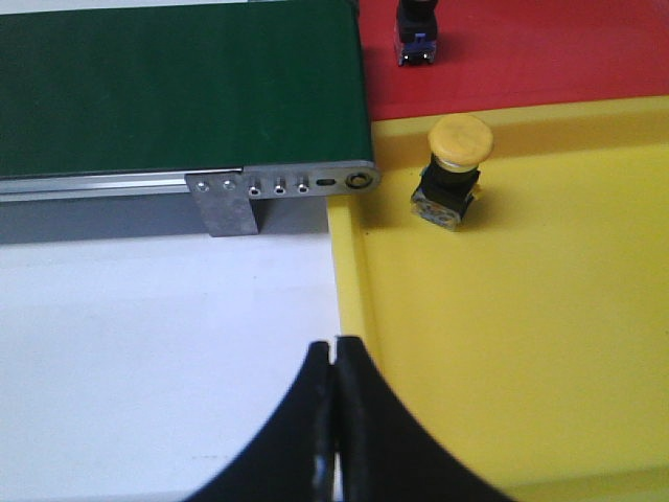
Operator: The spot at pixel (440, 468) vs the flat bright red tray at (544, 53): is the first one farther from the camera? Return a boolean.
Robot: False
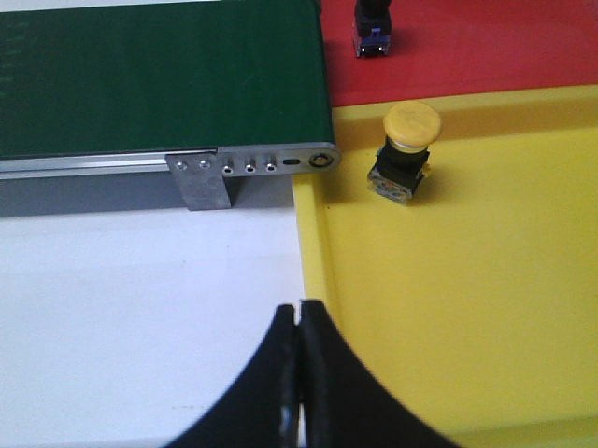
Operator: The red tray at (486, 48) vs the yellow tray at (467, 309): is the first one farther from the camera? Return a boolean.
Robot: True
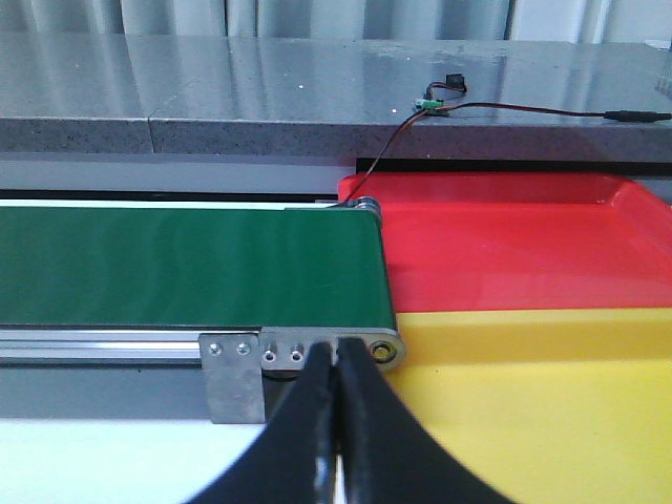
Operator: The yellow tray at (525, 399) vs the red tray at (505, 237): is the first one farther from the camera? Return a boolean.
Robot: False
